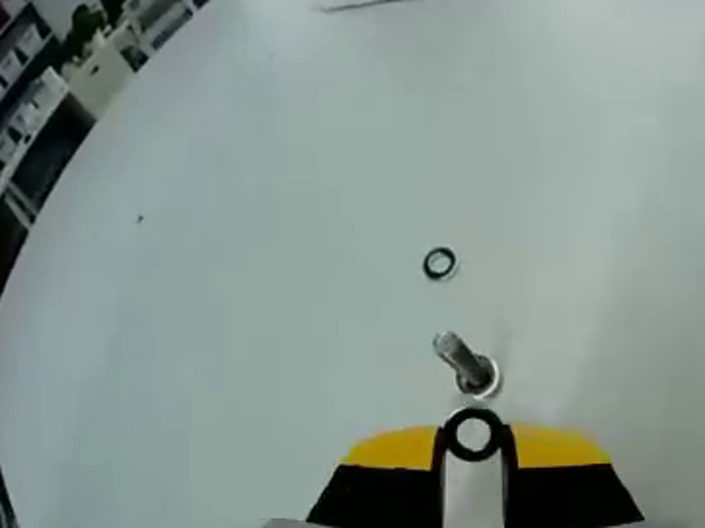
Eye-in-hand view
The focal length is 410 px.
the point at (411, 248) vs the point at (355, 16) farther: the point at (355, 16)
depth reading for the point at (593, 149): 0.20 m
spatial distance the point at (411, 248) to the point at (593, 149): 0.12 m
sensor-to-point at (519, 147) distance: 0.23 m
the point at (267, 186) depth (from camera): 0.32 m
